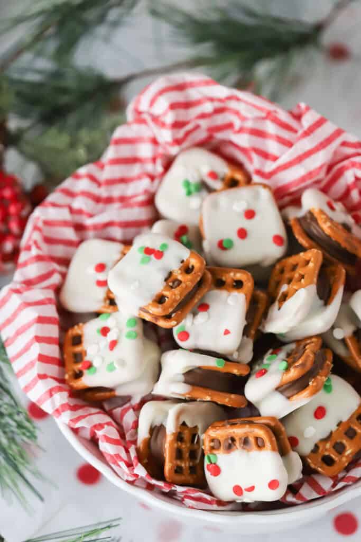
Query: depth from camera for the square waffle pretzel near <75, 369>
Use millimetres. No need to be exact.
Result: ~376 millimeters
